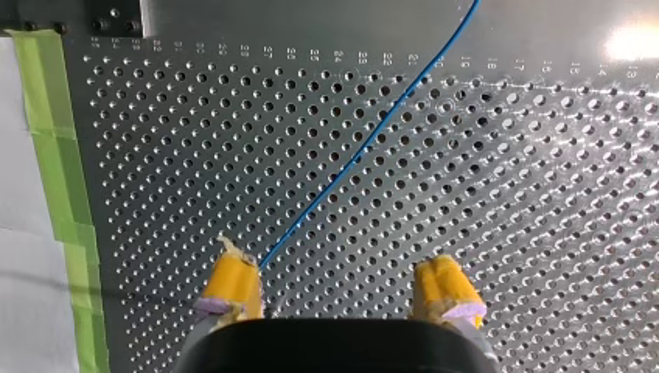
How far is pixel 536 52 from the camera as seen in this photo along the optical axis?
1.154 feet

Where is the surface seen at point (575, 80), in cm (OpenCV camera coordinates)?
(18.4, -9.0, 35.3)

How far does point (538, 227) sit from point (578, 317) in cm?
10.0

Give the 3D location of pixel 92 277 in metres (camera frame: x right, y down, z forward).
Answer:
(-0.264, 0.086, 0.519)

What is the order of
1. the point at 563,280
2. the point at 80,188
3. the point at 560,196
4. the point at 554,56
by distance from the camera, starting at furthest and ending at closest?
the point at 80,188 > the point at 563,280 > the point at 560,196 > the point at 554,56

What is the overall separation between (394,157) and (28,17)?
1.145 ft

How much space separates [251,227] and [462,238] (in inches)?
7.89

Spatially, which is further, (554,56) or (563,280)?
(563,280)

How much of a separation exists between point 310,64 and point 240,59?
0.199 feet

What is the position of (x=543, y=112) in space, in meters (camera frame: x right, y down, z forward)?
(0.165, -0.068, 0.367)

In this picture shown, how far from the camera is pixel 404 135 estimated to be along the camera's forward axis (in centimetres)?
39.4

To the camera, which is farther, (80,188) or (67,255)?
(67,255)

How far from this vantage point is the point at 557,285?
1.372 ft

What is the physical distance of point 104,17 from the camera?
0.402 meters

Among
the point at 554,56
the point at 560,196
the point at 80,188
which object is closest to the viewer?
the point at 554,56

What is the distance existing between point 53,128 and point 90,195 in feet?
0.239

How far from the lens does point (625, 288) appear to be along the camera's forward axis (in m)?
0.407

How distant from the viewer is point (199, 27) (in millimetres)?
393

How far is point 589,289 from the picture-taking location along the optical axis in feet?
1.357

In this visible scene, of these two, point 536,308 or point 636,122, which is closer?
point 636,122

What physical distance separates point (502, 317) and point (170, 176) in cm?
34.3

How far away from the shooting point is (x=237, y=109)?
1.357ft

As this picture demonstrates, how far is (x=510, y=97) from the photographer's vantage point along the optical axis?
1.202 ft
